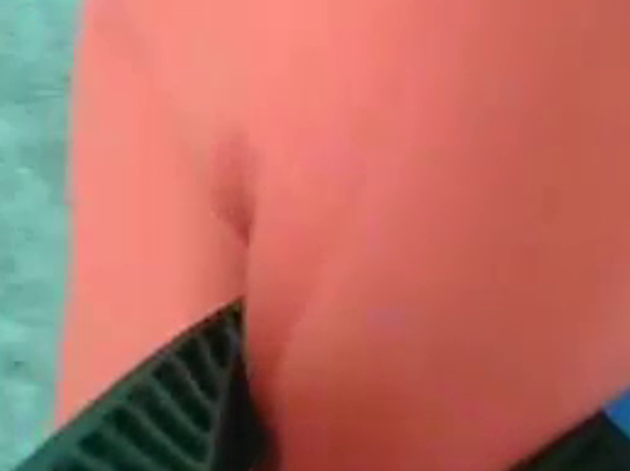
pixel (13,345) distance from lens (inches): 11.6
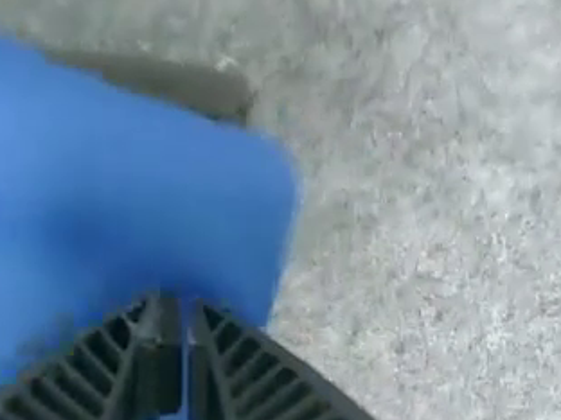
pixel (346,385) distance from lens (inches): 9.3
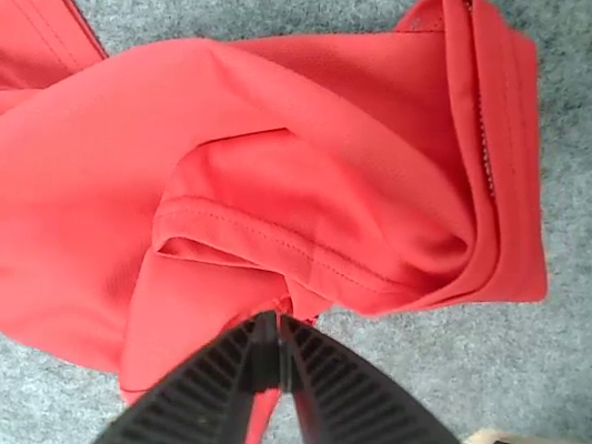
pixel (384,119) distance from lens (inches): 7.1
